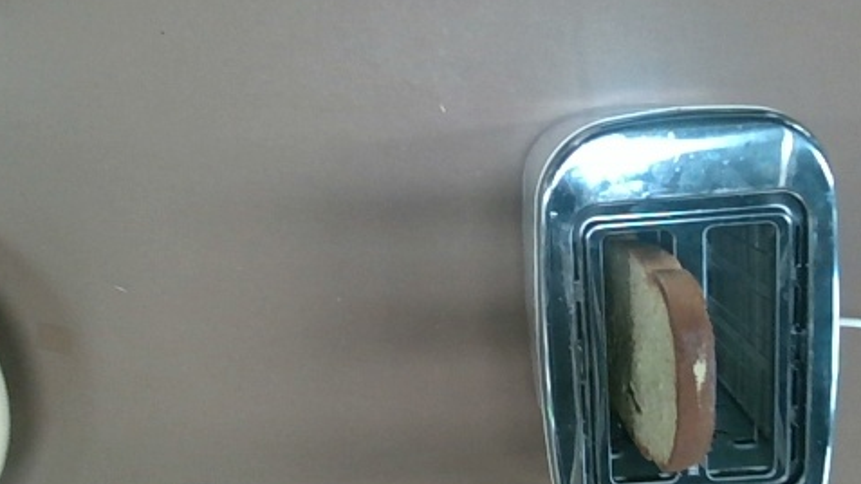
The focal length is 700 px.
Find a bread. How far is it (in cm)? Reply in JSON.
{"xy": [661, 349], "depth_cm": 33.0}
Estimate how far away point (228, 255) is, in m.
0.550
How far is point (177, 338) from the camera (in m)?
0.564
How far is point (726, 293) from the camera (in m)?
0.433
